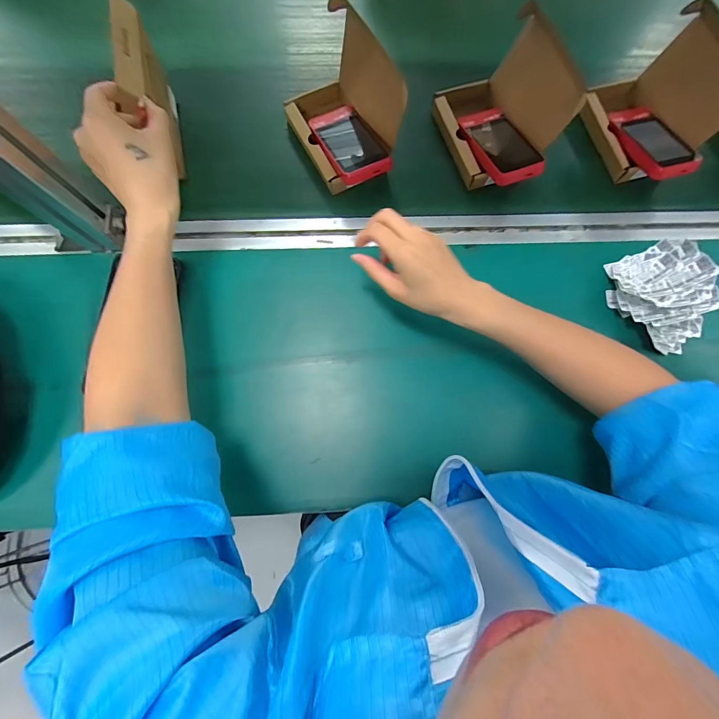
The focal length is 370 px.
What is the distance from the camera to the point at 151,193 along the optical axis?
13.24 inches

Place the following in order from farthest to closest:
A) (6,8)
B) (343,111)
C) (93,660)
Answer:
(6,8) > (343,111) > (93,660)

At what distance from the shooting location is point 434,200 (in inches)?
18.62

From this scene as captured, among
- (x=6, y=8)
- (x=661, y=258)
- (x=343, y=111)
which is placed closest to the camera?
(x=661, y=258)

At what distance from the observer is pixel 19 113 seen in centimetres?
56.4

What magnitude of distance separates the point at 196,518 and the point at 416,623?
0.484 feet

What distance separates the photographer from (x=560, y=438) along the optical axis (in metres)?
0.399

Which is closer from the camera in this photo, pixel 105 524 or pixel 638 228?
pixel 105 524

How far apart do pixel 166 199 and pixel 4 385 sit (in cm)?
25.4

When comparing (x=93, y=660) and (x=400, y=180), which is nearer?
(x=93, y=660)

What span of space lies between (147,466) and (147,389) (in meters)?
0.075

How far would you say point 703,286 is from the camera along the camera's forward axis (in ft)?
1.209

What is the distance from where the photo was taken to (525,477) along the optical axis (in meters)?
0.329

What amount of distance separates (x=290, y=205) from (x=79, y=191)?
21.6cm

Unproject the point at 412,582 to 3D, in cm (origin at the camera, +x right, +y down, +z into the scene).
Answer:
(3.3, 13.7, 22.9)

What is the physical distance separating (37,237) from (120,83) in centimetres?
23.8

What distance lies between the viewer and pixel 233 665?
0.183 meters

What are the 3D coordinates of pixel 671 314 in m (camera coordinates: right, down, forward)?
(0.350, -0.052, 0.393)

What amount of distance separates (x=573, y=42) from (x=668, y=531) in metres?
1.329

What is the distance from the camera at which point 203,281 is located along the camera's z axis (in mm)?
439

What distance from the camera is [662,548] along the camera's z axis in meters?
0.199

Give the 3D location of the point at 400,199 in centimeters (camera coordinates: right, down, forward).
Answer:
(5.4, -20.9, 47.0)
